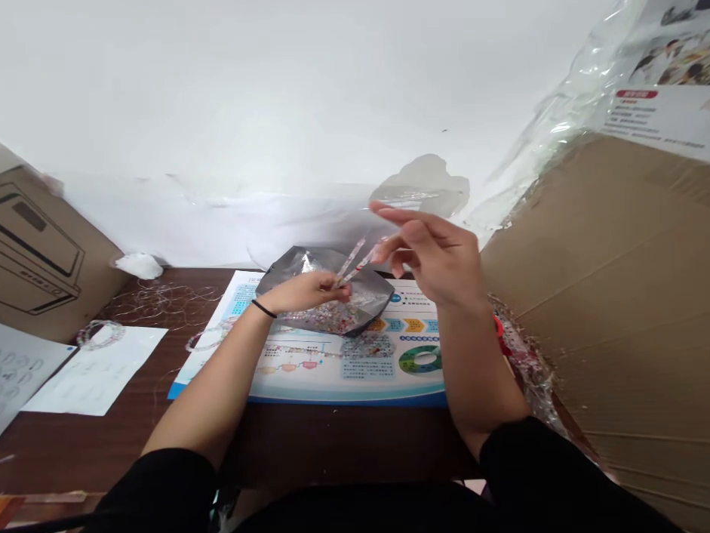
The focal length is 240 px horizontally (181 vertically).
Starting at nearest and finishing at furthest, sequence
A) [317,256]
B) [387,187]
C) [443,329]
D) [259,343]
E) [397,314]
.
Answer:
[443,329] → [259,343] → [387,187] → [397,314] → [317,256]

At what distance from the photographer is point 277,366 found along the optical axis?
36.1 centimetres

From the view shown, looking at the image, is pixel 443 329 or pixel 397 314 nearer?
pixel 443 329

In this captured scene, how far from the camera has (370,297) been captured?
0.447 m

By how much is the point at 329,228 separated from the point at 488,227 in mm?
273

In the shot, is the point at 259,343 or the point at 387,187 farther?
the point at 387,187

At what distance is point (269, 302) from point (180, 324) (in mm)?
236

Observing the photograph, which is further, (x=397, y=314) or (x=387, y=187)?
(x=397, y=314)

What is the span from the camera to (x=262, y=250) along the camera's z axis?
1.396ft

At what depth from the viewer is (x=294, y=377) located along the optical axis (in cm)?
35.1

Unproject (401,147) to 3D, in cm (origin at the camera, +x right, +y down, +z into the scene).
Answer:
(5.7, -19.3, 29.7)

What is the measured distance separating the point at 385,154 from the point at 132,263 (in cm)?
50.4

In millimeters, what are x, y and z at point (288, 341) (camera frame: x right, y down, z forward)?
(-108, 163, 391)

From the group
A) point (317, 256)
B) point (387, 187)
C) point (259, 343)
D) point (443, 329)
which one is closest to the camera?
point (443, 329)

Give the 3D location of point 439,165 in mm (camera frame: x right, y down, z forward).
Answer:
(110, -174, 314)

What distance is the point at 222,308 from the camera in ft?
1.412

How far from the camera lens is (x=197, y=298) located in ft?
1.465

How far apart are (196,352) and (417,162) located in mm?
484

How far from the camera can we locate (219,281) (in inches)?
18.81

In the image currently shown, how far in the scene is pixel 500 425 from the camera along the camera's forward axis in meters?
0.251

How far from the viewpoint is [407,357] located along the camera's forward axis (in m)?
0.385

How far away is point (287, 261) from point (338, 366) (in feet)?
0.809

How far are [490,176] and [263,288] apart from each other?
410mm
